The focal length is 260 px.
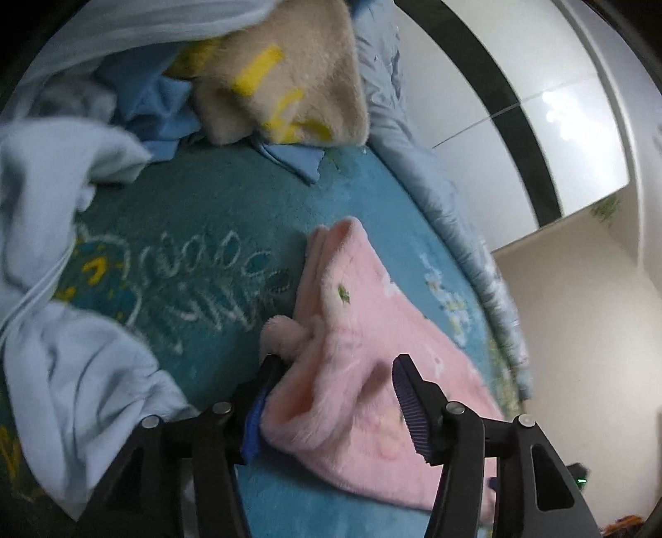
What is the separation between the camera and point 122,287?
3.32 inches

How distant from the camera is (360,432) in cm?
11.9

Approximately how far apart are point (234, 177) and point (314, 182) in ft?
0.32

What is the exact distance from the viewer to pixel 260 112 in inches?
5.36

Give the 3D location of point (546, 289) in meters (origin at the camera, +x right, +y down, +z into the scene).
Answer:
(2.521, -0.016, 2.263)

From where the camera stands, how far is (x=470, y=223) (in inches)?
27.72

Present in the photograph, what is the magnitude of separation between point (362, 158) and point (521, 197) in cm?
185.2

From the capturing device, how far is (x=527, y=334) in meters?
2.18

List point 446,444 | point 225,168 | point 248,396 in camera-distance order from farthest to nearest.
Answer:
point 225,168 > point 248,396 > point 446,444

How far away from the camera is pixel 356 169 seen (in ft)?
1.14

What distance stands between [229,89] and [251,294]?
0.404 feet

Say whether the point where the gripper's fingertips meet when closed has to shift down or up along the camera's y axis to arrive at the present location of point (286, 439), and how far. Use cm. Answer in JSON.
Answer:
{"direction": "down", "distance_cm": 2.4}

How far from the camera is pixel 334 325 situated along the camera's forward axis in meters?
0.12

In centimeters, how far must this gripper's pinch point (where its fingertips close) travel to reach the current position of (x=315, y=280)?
4.7

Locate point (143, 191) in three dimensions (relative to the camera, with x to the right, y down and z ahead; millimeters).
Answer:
(-107, -56, 104)

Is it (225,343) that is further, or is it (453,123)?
(453,123)

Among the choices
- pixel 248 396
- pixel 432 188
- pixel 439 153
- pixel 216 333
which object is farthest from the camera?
pixel 439 153

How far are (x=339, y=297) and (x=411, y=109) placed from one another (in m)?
1.74

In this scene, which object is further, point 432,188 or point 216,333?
point 432,188

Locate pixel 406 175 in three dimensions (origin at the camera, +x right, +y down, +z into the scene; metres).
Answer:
(0.149, -0.242, 0.480)

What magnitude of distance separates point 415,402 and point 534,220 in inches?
90.29

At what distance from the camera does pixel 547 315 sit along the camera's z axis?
2091 mm

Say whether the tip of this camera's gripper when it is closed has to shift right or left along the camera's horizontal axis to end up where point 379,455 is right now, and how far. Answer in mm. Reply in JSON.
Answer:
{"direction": "right", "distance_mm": 26}

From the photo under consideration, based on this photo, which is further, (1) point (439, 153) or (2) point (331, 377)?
(1) point (439, 153)

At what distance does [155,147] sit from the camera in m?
0.10

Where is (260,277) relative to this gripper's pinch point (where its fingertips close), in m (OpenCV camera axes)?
(-0.045, -0.043, 0.020)

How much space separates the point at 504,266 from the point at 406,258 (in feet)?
11.43
